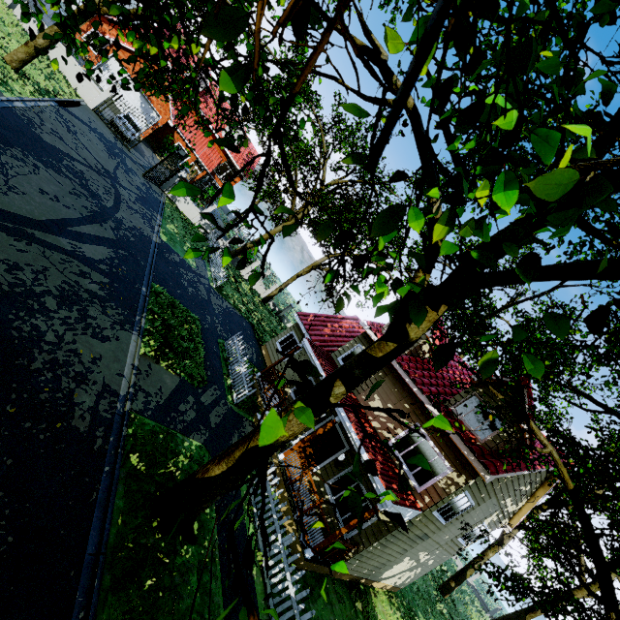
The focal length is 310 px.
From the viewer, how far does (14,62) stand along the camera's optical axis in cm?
1301

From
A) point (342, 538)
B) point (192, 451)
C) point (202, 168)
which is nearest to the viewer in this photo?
point (192, 451)

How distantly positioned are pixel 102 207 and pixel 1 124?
360cm

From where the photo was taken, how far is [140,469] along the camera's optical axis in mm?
6535

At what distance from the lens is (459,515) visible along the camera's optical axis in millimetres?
11719

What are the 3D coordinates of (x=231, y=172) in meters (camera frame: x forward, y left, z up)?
(41.69, 10.62, 18.43)

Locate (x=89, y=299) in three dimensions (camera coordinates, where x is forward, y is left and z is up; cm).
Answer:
(861, 612, 28)

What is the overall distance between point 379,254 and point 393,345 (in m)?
4.93

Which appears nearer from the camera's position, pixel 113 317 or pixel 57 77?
pixel 113 317

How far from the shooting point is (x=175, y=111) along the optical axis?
31.7 metres

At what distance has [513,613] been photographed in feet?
86.3

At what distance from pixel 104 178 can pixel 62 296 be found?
10.2 m

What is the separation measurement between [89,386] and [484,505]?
1410 cm

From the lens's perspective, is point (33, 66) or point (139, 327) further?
point (33, 66)

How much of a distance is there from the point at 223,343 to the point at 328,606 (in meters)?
10.6

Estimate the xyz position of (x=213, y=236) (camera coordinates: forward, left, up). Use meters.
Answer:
(26.30, 8.18, 6.20)

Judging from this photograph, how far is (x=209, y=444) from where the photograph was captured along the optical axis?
9.25 meters

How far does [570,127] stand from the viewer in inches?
42.6

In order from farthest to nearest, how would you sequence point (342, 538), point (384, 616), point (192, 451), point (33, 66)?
point (33, 66) > point (384, 616) > point (342, 538) > point (192, 451)

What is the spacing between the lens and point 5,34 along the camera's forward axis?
14.7 metres

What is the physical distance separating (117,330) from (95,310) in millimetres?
787

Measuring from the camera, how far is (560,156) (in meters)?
2.58
